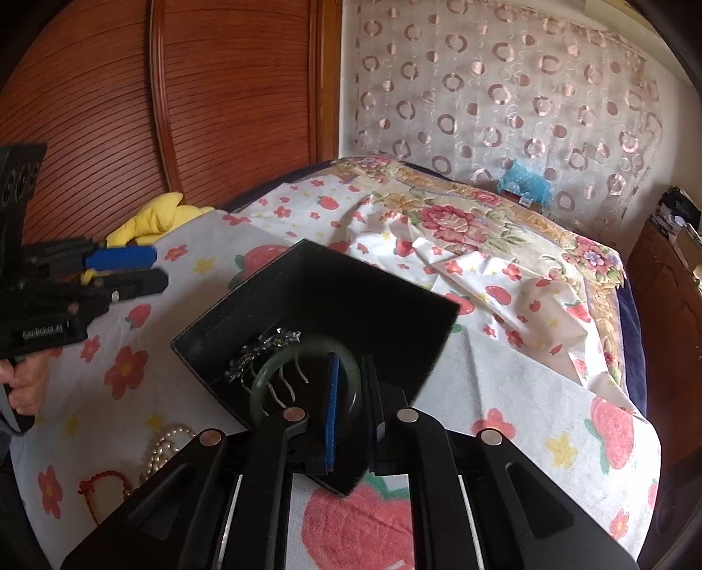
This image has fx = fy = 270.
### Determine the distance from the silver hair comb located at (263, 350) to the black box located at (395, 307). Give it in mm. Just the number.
98

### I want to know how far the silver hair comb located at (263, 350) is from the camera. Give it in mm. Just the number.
185

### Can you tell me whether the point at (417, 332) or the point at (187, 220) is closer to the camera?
point at (417, 332)

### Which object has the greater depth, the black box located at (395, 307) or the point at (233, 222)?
point at (233, 222)

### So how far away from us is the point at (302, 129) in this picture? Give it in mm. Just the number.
1041

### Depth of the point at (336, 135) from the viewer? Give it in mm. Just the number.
1964

